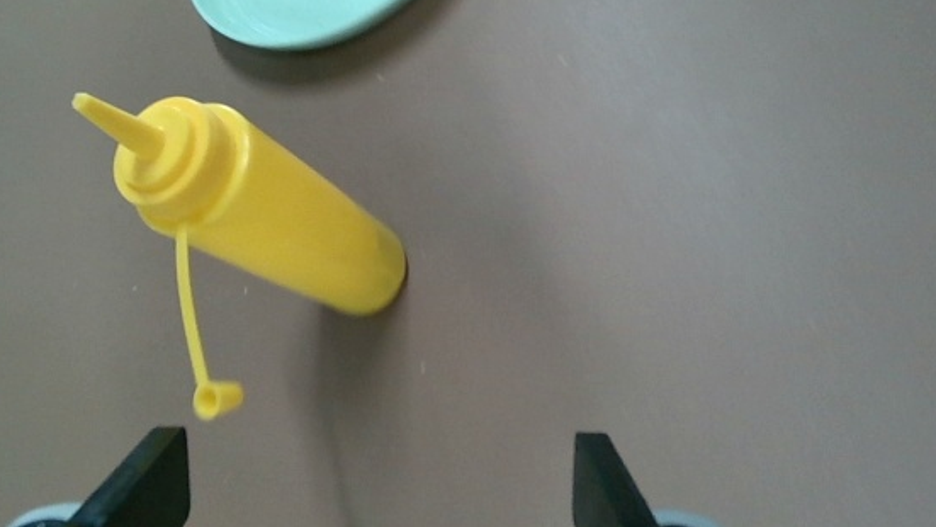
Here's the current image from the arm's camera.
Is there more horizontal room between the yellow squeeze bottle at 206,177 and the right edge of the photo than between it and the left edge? yes
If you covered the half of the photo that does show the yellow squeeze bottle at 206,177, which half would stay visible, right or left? right
